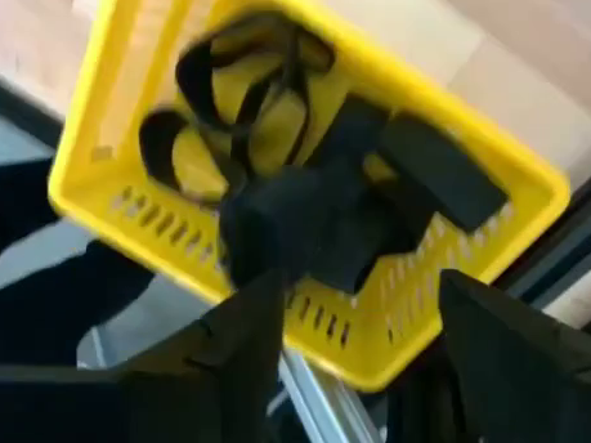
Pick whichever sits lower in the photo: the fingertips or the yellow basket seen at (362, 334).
the yellow basket seen at (362, 334)
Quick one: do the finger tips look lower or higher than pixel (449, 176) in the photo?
lower
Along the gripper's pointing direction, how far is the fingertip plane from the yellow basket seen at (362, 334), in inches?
2.4
